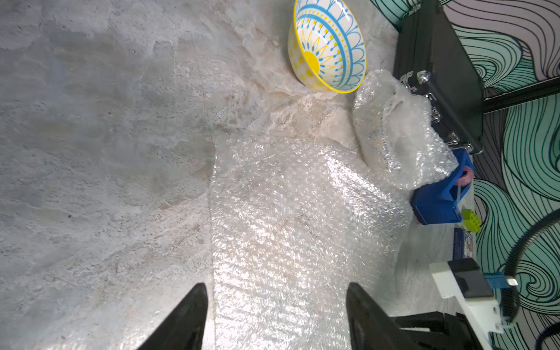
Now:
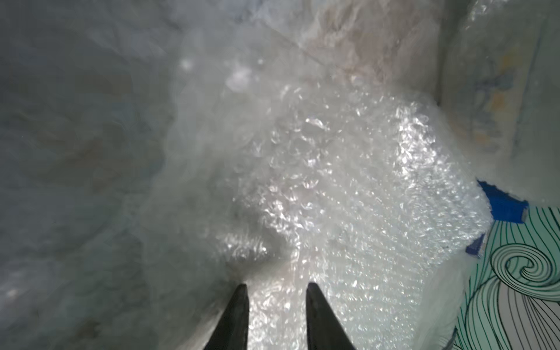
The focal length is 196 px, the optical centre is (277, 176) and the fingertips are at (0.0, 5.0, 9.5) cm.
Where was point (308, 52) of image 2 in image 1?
[271, 134]
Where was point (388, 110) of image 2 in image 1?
[315, 150]
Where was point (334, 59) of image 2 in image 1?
[284, 134]
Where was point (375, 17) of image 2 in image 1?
[303, 115]
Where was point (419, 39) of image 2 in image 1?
[334, 118]
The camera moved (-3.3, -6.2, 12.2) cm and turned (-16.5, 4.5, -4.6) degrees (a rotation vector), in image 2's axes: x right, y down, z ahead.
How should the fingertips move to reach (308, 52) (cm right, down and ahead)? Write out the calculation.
Same point in image 1: (271, 134)
Lens distortion: small
Without the rotation = (271, 134) rotated by (16.5, -4.5, 4.6) degrees = (260, 68)
Shift in x = 260 - 308 = -48 px
Pixels from centre = 260 - 277 = -17 px
Depth = (focal length * move right - pixels from centre * move ahead) / shift = (196 * (-3.3) - (-17) * 12.2) / (-48) = (-646.8 - (-207.4)) / (-48) = -439.4 / (-48) = 9.2 cm
Right of the camera ~ 1.5 cm
Down from the camera ~ -5.5 cm
From the fingertips = (right, down, depth) - fingertips = (1.5, -5.5, 9.2) - (0.0, 5.0, 9.5) = (1.5, -10.5, -0.3) cm
Between the fingers? no
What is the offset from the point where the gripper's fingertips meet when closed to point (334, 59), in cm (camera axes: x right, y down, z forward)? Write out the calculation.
Same point in image 1: (284, 134)
Lens distortion: small
Without the rotation = (284, 134) rotated by (16.5, -4.5, 4.6) degrees = (275, 69)
Shift in x = 275 - 334 = -59 px
Pixels from centre = 275 - 277 = -2 px
Depth = (focal length * move right - pixels from centre * move ahead) / shift = (196 * (-3.3) - (-2) * 12.2) / (-59) = (-646.8 - (-24.4)) / (-59) = -622.4 / (-59) = 10.5 cm
Right of the camera ~ 3.1 cm
Down from the camera ~ -5.9 cm
From the fingertips = (right, down, depth) - fingertips = (3.1, -5.9, 10.5) - (0.0, 5.0, 9.5) = (3.1, -10.9, 1.0) cm
Between the fingers? no
